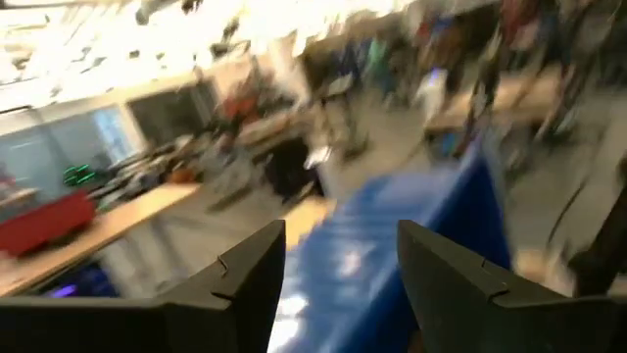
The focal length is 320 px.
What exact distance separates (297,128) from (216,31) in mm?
1919

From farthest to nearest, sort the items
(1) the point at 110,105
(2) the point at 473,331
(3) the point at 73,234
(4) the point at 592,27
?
(1) the point at 110,105
(4) the point at 592,27
(3) the point at 73,234
(2) the point at 473,331

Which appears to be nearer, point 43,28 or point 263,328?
point 263,328

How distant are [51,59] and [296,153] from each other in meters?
3.000

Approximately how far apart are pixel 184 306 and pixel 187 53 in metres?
4.742

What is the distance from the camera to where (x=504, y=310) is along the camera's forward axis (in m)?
0.057

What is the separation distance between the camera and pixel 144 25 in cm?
390.5

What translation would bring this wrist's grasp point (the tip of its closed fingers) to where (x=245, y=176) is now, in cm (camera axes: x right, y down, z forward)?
(-86.0, -4.5, 370.5)

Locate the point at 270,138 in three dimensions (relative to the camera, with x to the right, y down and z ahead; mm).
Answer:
(-498, -445, 3498)

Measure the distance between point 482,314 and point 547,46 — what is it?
148.05 inches

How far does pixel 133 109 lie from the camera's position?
150.15 inches

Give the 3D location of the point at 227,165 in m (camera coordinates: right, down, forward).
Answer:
(-1.061, -0.167, 3.809)

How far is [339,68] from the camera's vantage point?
12.863ft

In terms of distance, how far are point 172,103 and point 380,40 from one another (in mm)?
2689

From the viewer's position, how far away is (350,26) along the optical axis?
3.827 m

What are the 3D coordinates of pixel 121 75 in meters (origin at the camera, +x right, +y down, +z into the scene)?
(-2.382, -1.265, 3.854)

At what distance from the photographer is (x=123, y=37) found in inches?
150.63

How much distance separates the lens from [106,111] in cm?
377.0

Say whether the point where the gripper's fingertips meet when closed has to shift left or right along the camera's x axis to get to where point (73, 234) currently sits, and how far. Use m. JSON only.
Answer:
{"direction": "left", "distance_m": 1.446}

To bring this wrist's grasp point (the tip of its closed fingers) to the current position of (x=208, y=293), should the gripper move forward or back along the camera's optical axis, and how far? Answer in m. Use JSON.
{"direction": "back", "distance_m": 0.051}

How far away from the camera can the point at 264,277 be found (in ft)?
0.233

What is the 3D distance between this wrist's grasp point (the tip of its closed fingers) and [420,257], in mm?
29

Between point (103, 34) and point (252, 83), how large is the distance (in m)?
1.825

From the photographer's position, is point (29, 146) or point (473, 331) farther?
point (29, 146)

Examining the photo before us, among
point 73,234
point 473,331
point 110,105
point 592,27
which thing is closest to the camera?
point 473,331

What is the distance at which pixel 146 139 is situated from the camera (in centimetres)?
388.2
